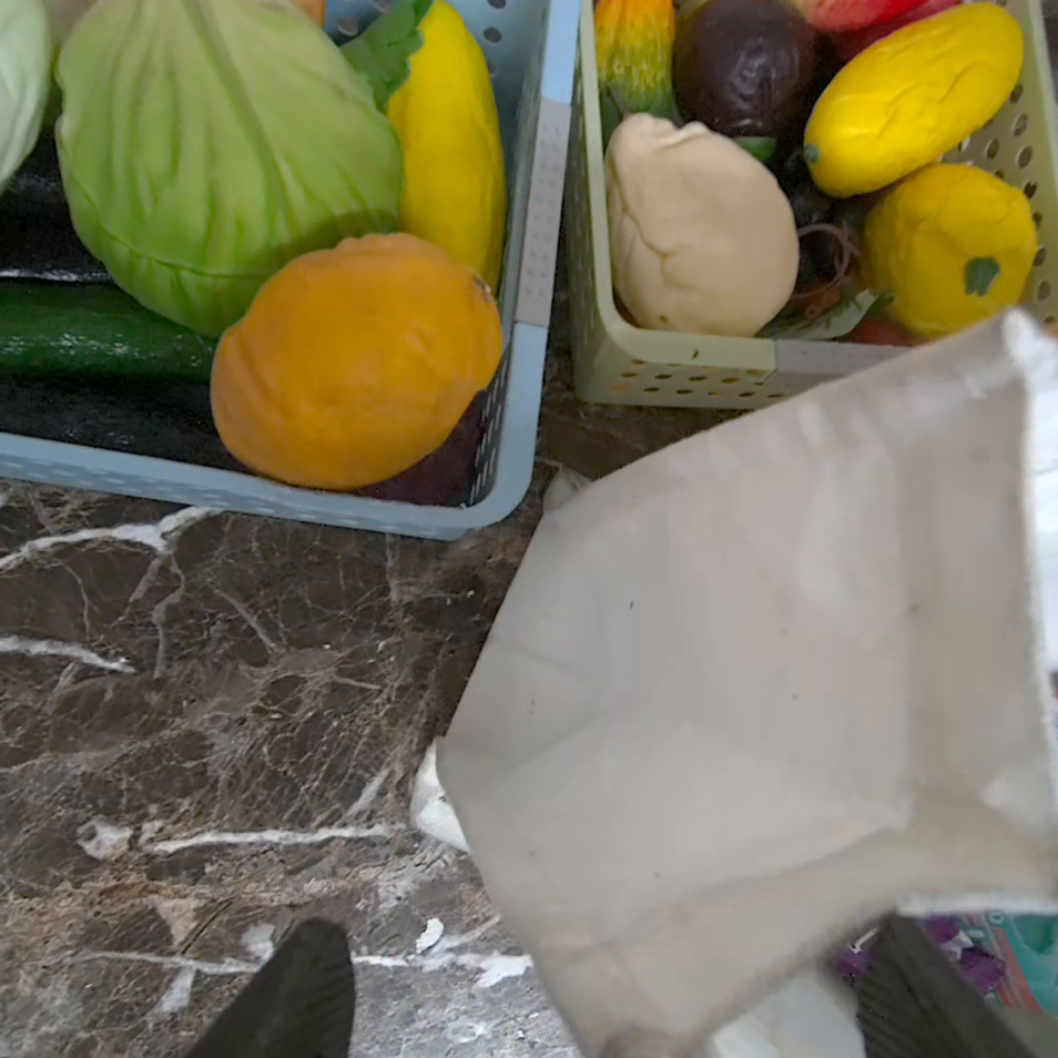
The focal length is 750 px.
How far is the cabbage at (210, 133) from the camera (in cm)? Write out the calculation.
True size ≈ 8.9 cm
Edges: (72, 218), (342, 53)
Size in pixels = √((342 - 72)² + (218 - 53)²) = 316 px
Distance from the camera = focal length × true size / size in pixels = 750 × 8.9 / 316 = 21.1 cm
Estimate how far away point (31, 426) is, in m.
0.248
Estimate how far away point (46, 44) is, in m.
0.212
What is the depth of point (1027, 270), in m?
0.309
